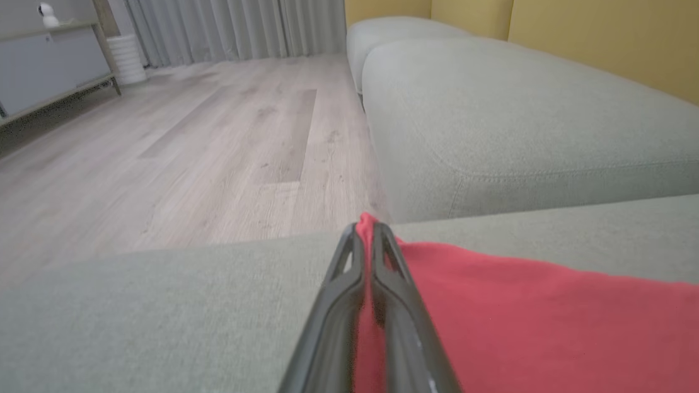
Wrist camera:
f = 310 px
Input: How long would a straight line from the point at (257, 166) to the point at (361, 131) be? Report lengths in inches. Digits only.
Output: 19.1
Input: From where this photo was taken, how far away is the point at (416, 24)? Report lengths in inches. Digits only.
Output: 61.7
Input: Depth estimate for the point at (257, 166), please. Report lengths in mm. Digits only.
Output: 1174
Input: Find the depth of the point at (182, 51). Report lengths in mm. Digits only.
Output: 3157
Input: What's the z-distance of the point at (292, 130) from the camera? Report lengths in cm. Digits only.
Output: 146.4
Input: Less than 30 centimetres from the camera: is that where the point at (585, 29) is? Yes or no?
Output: no
